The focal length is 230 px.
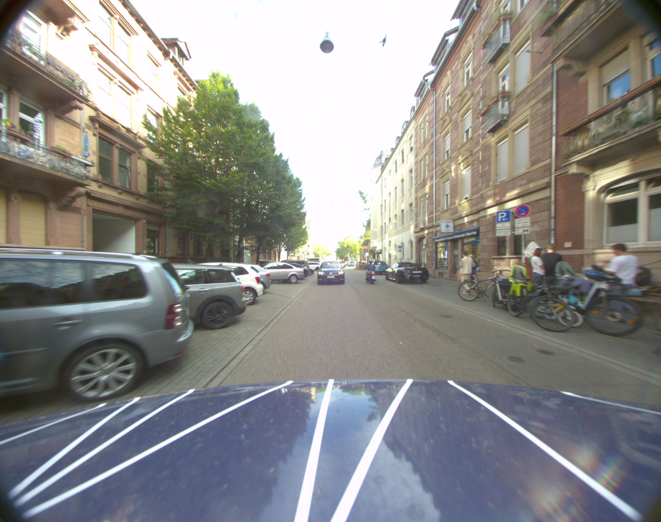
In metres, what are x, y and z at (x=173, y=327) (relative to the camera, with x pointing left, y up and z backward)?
(2.05, -0.82, -3.00)

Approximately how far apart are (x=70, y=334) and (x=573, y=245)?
12.2 metres

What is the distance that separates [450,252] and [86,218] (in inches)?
813

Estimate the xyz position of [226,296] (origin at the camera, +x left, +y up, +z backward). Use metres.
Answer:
(2.36, -0.74, -5.22)

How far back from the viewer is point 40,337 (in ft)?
7.45

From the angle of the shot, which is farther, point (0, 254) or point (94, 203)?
point (94, 203)

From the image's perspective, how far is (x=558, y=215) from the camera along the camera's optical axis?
829cm

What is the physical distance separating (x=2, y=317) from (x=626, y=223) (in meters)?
14.9

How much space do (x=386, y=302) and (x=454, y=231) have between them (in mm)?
9608

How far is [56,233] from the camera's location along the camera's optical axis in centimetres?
985

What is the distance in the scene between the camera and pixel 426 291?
11.6 meters

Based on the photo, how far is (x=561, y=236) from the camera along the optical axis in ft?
26.9

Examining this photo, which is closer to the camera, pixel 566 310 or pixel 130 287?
pixel 130 287

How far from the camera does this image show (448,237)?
16144mm

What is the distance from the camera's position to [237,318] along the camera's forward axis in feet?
17.6

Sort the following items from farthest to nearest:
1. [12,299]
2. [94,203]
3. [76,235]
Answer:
1. [94,203]
2. [76,235]
3. [12,299]

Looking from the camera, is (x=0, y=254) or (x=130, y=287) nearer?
(x=130, y=287)

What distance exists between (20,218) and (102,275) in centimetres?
1133

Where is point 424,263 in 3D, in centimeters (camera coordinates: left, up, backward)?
(-827, 4, -2077)

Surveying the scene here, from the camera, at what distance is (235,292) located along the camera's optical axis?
5.45 m

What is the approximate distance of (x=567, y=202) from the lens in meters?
7.98

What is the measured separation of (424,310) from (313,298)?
4778 mm

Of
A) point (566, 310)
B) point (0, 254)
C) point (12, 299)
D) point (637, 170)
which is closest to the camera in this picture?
point (12, 299)
